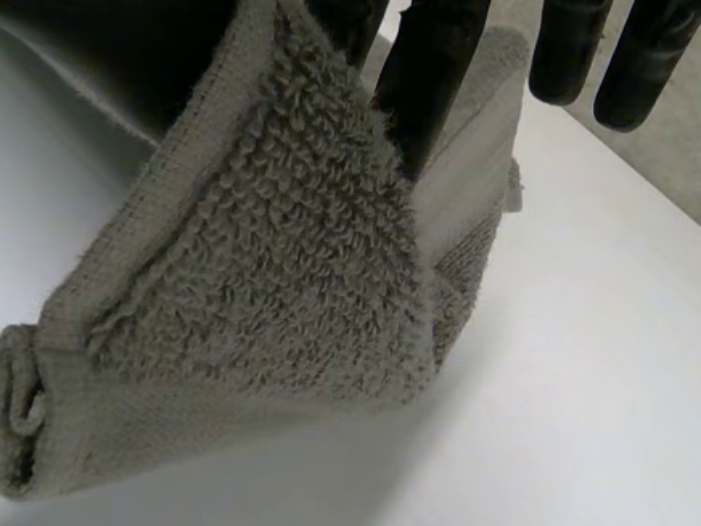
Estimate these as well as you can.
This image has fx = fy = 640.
Comparing point 634,203 with point 166,520, the object at greater depth is point 634,203.
Comparing point 568,451 with point 600,198, the object at greater depth is point 600,198.
Comparing point 640,258 with point 505,406, the object at greater depth is point 640,258.
